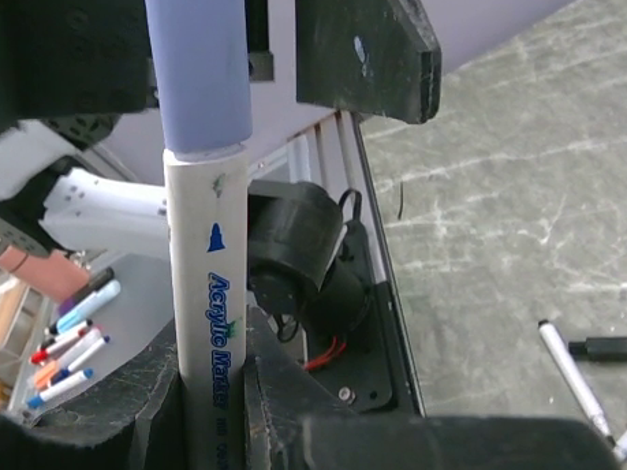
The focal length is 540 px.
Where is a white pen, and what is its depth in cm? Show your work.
Location: (578, 385)
Endpoints: (541, 321), (613, 445)
Size in the image = √((613 − 541)² + (445 − 321)²) = 143 px
Actual size ≈ 8.5 cm
Distance from the camera = focal length × actual size ÷ size in the image = 540 × 8.5 ÷ 143 = 32.1 cm
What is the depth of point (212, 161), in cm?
8.1
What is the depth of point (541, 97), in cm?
48.1
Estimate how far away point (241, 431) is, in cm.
10.8
